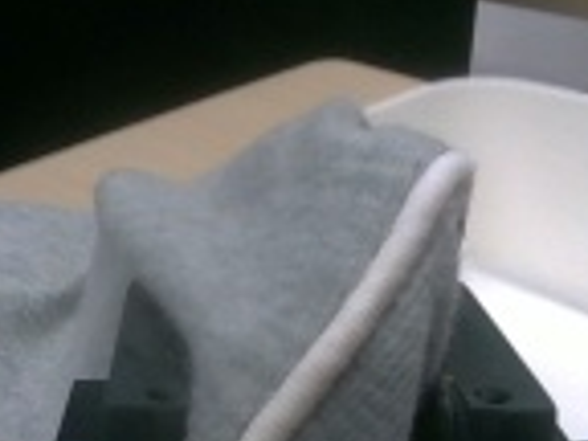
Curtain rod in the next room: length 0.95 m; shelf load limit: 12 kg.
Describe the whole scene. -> A piece of grey fabric with a pale trim is bunched up between the dark jaws of a gripper. Behind it are a light wooden surface and a white, curved container, with a very dark area beyond. The picture is somewhat blurry.
what depth is the white piping at pixel (304, 394) at -> 7.9 cm.
How far is pixel (512, 434) from me, looking through this camera? -> 7.7 cm.
How far back from pixel (496, 389) is pixel (181, 2) along the optical axis? -> 100.2 cm.
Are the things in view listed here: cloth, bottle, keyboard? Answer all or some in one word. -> Some
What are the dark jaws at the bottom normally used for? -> Gripping and holding objects
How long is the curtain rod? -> The curtain rod is 0.95 m long.
